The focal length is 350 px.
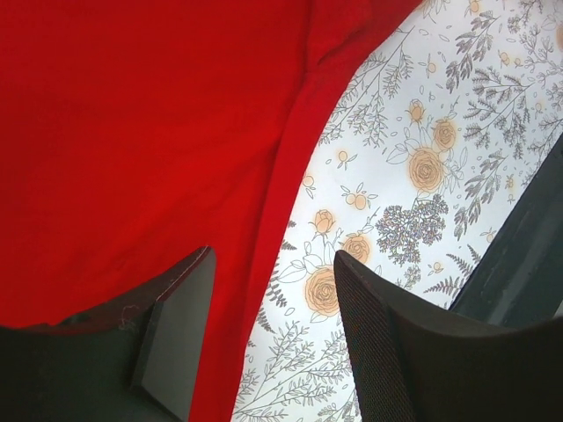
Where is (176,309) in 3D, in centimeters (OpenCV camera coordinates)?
(-2.7, 2.6, 9.5)

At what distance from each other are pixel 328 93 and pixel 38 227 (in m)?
0.23

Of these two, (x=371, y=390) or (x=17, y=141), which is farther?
(x=17, y=141)

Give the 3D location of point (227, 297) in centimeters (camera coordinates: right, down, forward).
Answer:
(-3.5, 6.1, 25.3)

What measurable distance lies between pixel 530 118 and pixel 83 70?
42.7cm

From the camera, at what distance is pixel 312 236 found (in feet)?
0.92

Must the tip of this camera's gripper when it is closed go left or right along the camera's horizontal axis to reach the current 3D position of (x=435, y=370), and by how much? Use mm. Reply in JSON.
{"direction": "right", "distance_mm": 27}

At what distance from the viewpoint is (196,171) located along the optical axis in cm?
24.8

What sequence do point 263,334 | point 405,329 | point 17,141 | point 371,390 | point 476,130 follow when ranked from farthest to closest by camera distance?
point 476,130
point 263,334
point 17,141
point 371,390
point 405,329

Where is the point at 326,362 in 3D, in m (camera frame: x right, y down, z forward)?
(0.043, 0.122, 0.283)

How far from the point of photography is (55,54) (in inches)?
8.57

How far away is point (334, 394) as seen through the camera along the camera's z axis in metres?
0.28

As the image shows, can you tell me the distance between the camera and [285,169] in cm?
26.9

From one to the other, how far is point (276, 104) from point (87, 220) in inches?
6.26

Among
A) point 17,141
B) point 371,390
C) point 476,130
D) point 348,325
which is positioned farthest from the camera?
point 476,130

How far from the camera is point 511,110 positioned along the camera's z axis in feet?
1.17

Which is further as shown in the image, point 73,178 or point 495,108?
point 495,108

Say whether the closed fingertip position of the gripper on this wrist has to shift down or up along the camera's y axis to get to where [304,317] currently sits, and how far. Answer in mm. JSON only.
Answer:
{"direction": "down", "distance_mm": 65}

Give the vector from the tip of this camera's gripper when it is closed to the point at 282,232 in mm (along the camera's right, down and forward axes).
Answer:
(8, -4, 119)

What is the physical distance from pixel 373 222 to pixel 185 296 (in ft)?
0.74

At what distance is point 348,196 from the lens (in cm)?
29.1

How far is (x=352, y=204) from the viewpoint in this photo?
29.2 cm

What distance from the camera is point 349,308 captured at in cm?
11.4

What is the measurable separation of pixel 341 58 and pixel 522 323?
32.9 centimetres

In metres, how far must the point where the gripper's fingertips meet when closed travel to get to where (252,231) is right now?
0.11

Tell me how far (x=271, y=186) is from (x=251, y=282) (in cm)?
7.4
